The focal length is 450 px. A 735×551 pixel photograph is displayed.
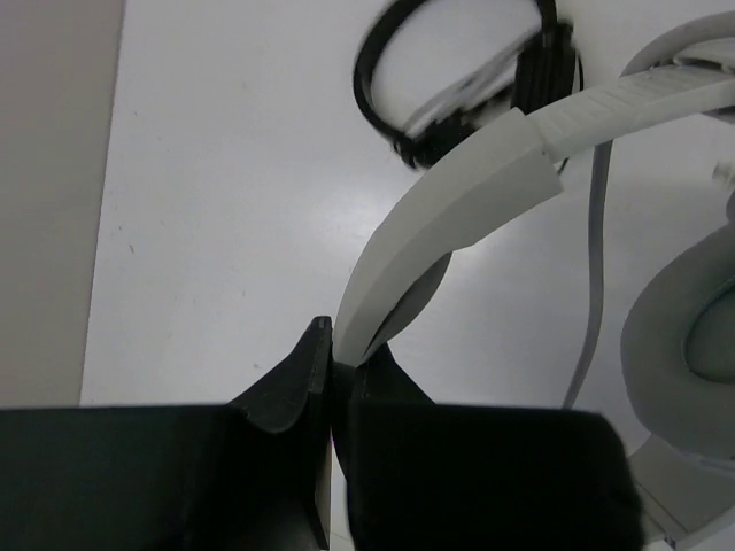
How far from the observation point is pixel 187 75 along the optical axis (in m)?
0.436

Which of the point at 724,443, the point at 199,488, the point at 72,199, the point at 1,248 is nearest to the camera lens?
the point at 199,488

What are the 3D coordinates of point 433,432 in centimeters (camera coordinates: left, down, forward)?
(-0.5, 1.1, 3.3)

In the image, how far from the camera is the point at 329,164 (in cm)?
39.4

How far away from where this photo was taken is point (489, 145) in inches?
3.36

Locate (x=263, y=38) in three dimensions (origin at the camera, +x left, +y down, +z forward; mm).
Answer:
(95, -220, 408)

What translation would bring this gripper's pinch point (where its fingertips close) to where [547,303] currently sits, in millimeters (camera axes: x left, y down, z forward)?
(-143, 2, 193)

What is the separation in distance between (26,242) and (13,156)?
0.256 feet

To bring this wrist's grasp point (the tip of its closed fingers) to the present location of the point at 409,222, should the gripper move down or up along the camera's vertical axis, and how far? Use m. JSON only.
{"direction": "up", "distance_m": 0.028}

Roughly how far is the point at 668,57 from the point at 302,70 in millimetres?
363

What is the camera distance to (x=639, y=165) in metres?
0.319

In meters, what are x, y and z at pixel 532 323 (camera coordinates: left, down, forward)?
(-0.127, 0.033, 0.347)

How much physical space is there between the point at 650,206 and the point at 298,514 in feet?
1.111

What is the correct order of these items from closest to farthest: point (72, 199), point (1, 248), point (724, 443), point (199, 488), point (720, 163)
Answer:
point (199, 488) → point (724, 443) → point (720, 163) → point (1, 248) → point (72, 199)

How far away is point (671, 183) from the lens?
313mm

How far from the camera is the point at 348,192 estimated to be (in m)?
0.389

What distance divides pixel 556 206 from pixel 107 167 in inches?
17.43

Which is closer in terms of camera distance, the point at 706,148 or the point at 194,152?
the point at 706,148

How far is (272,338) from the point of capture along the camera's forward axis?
16.50 inches

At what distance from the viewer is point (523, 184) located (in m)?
0.080

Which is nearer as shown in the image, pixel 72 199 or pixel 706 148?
pixel 706 148

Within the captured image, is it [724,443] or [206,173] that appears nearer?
[724,443]

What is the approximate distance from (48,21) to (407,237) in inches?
18.53

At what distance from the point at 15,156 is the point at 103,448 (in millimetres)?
476

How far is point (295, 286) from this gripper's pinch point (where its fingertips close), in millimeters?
267

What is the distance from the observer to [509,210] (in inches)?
3.25

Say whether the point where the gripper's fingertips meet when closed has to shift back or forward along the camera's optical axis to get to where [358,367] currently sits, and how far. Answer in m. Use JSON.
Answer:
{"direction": "back", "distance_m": 0.050}
